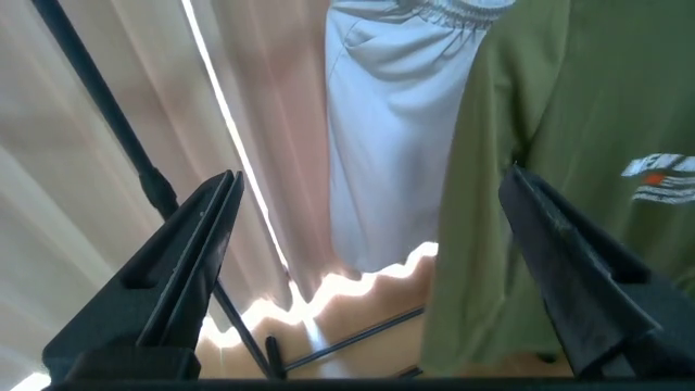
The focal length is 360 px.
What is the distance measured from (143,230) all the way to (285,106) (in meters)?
0.47

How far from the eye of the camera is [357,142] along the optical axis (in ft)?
2.31

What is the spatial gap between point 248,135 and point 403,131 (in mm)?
335

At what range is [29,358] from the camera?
97.6cm

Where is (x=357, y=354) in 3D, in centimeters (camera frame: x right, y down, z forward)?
(4.5, 48.8, 106.8)

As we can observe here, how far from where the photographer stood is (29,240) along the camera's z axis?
770 millimetres

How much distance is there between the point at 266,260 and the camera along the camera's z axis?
3.317 ft

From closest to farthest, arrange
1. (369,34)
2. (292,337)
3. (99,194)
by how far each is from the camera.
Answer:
(369,34) → (99,194) → (292,337)

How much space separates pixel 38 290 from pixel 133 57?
0.65 meters

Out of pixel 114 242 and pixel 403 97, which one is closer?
pixel 403 97

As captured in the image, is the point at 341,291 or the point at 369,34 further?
the point at 341,291

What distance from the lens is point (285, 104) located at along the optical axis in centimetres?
77.8

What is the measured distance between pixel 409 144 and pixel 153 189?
45.7cm

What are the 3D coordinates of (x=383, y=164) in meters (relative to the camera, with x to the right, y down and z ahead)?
(0.085, -0.062, 0.735)

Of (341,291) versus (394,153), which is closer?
(394,153)

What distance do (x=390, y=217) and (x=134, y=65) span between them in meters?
0.60

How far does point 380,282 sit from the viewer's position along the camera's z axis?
1.23m

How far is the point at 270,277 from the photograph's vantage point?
1.06 m

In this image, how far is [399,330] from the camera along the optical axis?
3.626ft

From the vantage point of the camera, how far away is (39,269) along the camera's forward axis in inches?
32.39

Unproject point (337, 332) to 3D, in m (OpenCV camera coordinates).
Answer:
(-0.019, 0.445, 1.127)

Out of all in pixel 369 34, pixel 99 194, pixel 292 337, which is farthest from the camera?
pixel 292 337

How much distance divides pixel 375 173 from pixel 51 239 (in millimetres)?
740
